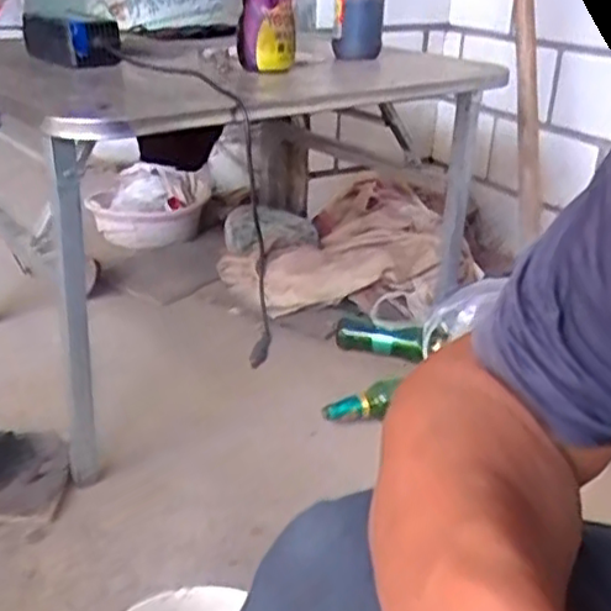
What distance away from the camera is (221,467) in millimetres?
1182

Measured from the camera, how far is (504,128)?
1636mm

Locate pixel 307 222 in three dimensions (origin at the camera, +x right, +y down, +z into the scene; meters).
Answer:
(0.005, -0.191, 1.767)

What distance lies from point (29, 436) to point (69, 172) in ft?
1.61

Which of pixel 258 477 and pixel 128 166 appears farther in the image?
pixel 128 166

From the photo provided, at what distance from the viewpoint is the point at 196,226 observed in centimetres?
194.2

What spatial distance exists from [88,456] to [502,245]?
3.524 ft

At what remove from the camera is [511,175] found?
1668 millimetres

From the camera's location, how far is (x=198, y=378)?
4.565 ft

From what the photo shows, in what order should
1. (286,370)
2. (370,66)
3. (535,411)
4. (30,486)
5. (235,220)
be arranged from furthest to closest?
1. (235,220)
2. (286,370)
3. (370,66)
4. (30,486)
5. (535,411)

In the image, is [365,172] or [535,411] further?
[365,172]

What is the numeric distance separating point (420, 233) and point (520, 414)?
1.24 metres

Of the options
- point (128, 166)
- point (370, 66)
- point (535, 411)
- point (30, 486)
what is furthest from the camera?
point (128, 166)

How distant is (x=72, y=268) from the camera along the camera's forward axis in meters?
1.01

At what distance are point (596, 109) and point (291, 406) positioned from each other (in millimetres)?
813

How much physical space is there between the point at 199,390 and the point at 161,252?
59.5 centimetres

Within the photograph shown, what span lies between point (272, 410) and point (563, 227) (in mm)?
1052

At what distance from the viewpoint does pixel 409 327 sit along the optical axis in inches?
58.02

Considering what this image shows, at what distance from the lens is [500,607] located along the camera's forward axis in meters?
0.17

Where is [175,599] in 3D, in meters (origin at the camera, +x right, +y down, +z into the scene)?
(-0.120, 0.271, 0.698)

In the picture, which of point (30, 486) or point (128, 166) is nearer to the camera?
point (30, 486)

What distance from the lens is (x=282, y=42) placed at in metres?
1.09

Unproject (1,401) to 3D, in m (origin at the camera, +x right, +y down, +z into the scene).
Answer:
(-0.528, 0.168, 1.309)
